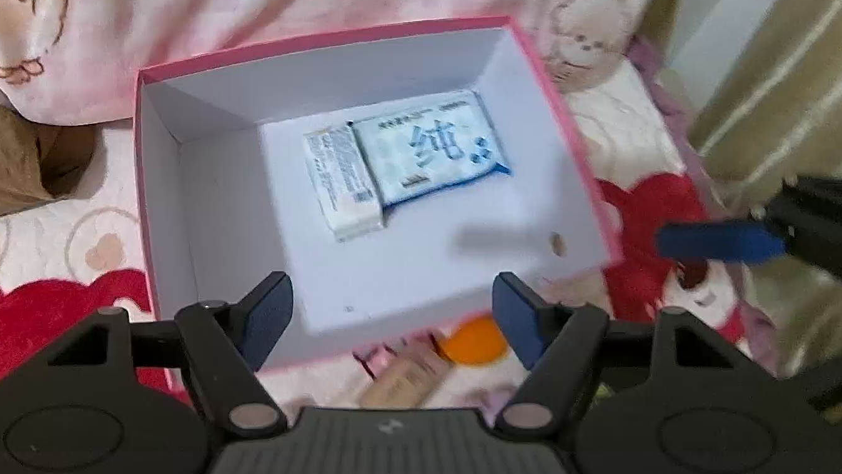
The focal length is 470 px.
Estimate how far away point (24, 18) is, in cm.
23.1
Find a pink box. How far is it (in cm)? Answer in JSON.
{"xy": [228, 202], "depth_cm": 36.3}
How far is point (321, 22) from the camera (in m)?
0.338
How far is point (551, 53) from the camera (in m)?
0.403
